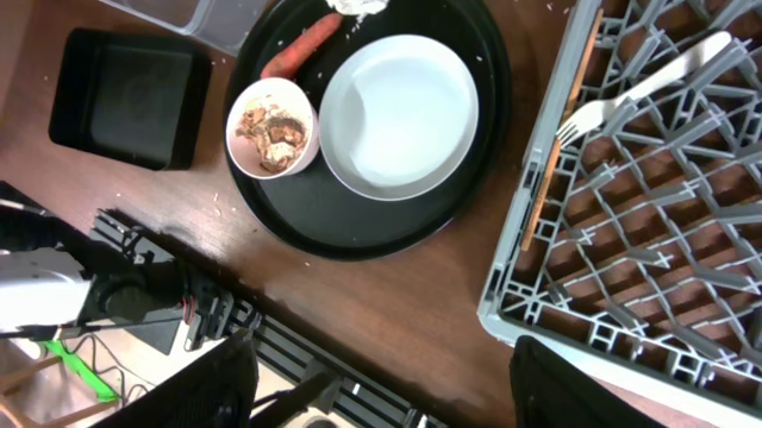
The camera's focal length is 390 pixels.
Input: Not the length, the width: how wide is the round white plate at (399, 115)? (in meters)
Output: Approximately 0.184 m.
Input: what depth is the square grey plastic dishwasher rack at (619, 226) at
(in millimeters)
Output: Approximately 355 mm.
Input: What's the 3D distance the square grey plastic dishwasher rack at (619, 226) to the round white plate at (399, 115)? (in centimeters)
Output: About 25.2 cm apart.
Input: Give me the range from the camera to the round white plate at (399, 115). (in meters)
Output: Approximately 0.446 m.
